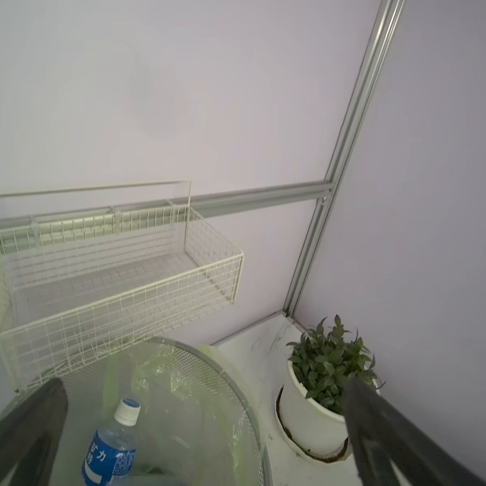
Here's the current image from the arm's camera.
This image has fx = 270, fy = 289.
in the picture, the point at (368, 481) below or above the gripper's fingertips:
below
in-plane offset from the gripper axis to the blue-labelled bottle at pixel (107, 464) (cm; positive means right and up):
-11.6, -28.4
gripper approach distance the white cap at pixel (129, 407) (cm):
17.2
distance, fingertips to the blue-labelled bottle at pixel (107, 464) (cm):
32.9
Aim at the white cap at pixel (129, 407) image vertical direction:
down
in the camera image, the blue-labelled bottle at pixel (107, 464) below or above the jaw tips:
below
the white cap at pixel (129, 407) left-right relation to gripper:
left
